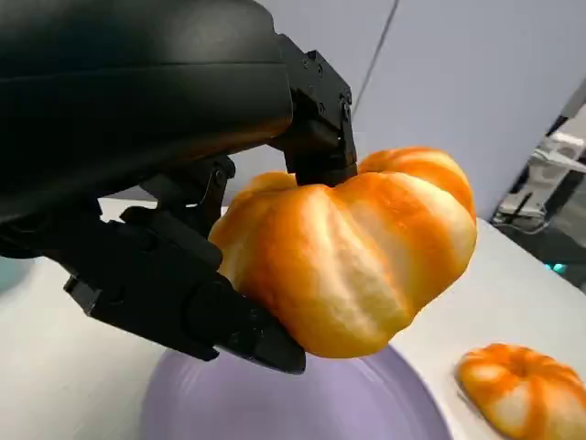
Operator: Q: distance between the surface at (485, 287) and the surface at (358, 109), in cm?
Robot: I get 30.9 cm.
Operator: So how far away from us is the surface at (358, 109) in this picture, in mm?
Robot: The camera is 513 mm from the surface at (358, 109).
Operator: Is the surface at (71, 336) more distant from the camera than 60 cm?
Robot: no
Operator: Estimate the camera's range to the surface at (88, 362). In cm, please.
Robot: About 24.6 cm.
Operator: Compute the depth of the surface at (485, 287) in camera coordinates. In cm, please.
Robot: It's roughly 50.4 cm from the lens.
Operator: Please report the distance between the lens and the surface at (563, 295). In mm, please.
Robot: Roughly 548 mm from the viewpoint.
